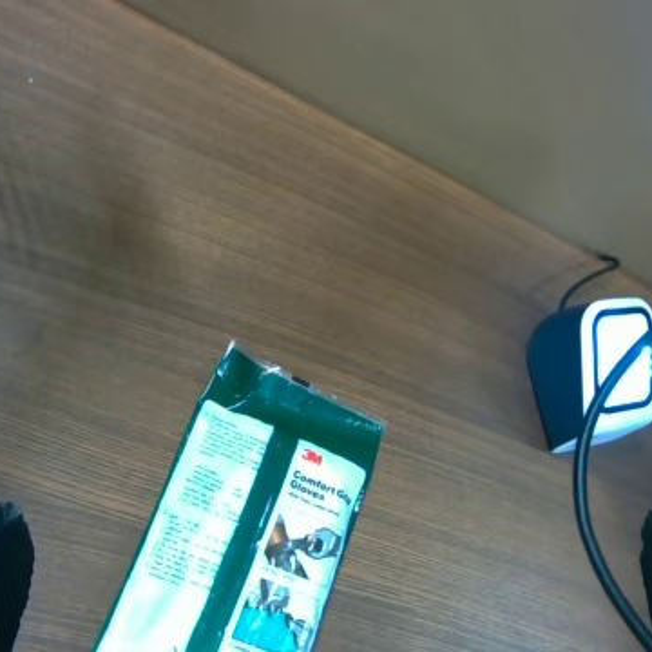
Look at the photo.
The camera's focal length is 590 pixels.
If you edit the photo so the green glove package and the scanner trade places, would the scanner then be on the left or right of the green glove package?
left
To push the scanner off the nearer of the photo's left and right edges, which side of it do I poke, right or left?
left
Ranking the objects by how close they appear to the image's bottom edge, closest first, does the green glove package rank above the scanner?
yes
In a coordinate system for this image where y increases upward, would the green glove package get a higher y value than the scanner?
no
